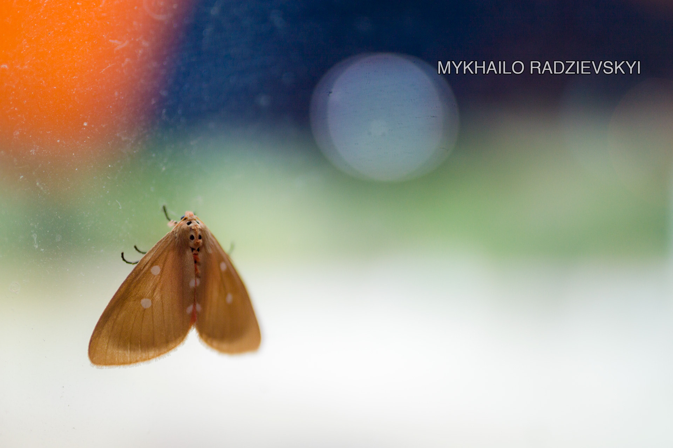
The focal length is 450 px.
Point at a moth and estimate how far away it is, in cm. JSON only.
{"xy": [176, 300], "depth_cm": 5.6}
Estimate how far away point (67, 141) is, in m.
0.05
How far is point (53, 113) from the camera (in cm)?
5.2
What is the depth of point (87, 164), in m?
0.05
